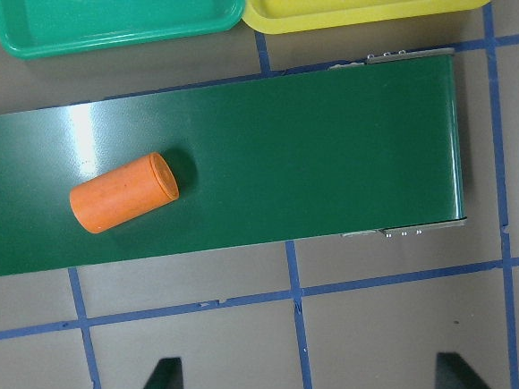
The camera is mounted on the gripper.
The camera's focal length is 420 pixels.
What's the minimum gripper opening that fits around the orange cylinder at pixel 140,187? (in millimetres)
45 mm

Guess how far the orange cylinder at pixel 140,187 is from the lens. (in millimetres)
361 mm

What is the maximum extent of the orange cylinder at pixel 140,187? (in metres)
0.091 m

